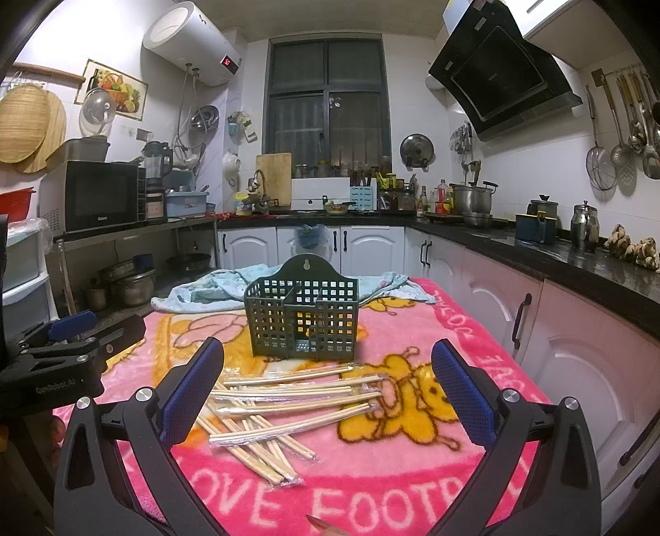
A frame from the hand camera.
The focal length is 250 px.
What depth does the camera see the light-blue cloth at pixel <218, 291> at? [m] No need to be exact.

roughly 0.64m

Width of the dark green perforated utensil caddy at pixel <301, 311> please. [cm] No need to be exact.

roughly 18cm

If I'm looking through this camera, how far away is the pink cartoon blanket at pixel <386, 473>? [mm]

roughly 186mm

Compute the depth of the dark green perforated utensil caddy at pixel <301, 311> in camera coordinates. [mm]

roughly 386mm

